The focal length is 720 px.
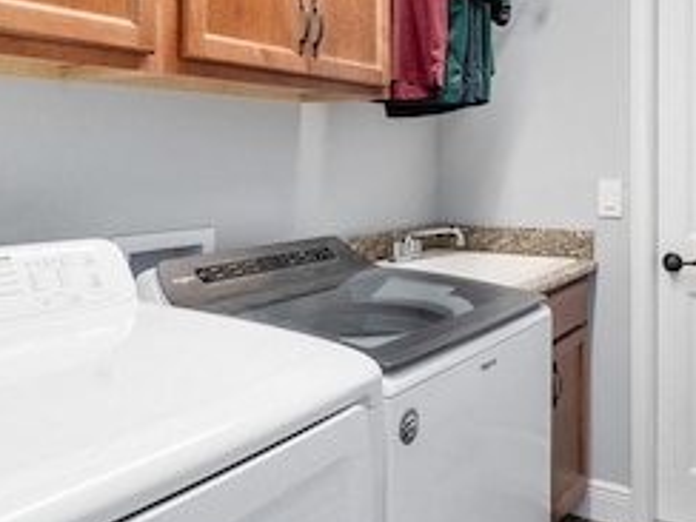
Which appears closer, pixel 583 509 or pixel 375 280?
pixel 375 280

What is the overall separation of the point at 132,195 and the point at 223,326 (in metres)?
0.71

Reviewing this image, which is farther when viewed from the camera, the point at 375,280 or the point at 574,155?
the point at 574,155

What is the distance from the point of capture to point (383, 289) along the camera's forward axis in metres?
1.86

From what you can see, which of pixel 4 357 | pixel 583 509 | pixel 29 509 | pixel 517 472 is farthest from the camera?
pixel 583 509

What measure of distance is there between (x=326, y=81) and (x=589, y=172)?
1246 mm

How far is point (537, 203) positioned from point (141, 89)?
1574mm

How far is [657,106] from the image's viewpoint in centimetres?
248

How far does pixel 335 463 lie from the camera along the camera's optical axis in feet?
3.55

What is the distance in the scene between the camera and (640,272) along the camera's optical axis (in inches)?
100

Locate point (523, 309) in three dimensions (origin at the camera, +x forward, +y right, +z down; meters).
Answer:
(1.65, 0.41, 0.10)

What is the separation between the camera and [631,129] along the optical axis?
2.48 meters

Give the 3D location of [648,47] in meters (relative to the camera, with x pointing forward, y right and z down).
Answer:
(2.43, 1.10, -0.78)

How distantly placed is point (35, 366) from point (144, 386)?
0.19 metres

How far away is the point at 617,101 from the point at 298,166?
120 cm

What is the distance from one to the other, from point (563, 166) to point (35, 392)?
7.02ft

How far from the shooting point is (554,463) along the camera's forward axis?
252 cm

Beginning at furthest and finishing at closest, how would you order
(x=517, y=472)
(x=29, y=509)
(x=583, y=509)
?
(x=583, y=509) > (x=517, y=472) > (x=29, y=509)

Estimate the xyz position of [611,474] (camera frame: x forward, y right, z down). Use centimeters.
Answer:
(273, 100, 78)

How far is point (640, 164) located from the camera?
8.14 ft

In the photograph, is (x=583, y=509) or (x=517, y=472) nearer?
(x=517, y=472)

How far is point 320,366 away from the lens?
3.68 feet

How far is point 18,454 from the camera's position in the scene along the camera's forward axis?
83 cm
